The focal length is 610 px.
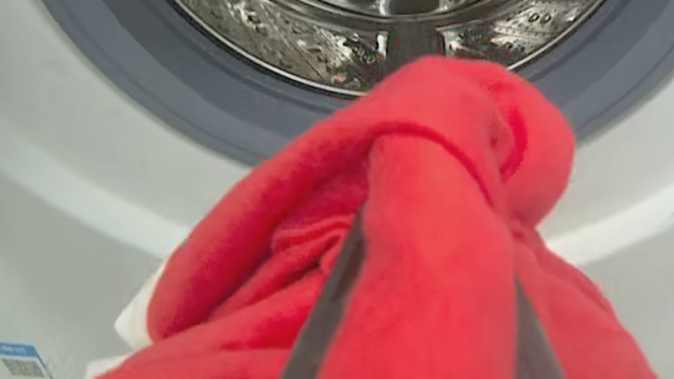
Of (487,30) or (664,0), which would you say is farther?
(487,30)

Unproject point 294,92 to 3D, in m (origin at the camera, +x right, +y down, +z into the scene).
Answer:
(-0.027, -0.063, 0.407)

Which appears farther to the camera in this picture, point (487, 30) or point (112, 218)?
point (487, 30)

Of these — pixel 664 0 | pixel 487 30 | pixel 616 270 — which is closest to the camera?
pixel 664 0

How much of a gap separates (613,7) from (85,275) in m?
0.36

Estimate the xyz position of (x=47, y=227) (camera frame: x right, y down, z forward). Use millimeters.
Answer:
(-169, 22, 388)

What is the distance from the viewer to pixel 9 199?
37.4cm

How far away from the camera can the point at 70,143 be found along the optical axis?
367 millimetres

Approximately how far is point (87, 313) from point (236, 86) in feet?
0.65

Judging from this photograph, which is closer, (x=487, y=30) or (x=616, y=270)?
(x=616, y=270)

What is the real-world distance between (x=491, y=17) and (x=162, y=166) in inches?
16.72

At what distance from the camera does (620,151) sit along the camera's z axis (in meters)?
0.34

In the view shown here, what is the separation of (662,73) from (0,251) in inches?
15.93

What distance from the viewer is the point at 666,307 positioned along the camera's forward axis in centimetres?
40.2

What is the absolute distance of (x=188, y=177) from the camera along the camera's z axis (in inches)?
14.94

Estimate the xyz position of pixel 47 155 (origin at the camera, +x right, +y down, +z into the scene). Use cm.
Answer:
(-16.3, -1.9, 37.2)

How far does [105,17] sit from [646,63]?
0.27m

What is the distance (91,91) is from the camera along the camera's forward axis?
13.46 inches

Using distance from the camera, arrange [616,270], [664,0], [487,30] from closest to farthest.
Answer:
[664,0], [616,270], [487,30]

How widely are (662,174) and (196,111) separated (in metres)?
0.27

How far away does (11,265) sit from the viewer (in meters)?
0.42

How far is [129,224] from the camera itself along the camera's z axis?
392 millimetres

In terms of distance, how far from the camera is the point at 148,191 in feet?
1.27
